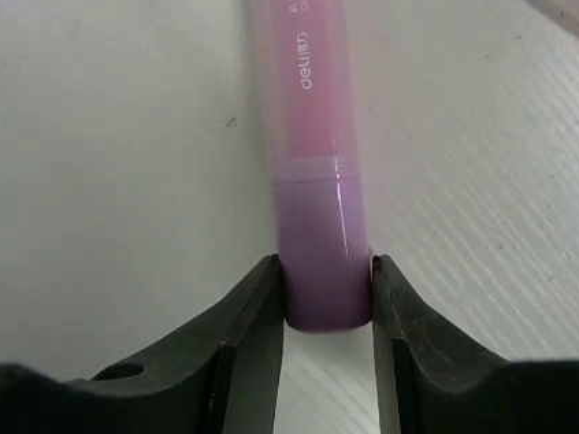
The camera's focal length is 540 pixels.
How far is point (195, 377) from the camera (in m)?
0.069
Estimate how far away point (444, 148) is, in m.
0.153
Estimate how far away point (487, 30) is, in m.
0.147
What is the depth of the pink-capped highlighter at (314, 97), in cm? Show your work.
Real size: about 2.1 cm
Edges: (264, 102), (350, 94)
Size in pixels = sqrt((350 - 264)^2 + (102 - 94)^2) = 86 px
Depth = focal length * real size / size in pixels = 540 * 2.1 / 86 = 13.2 cm
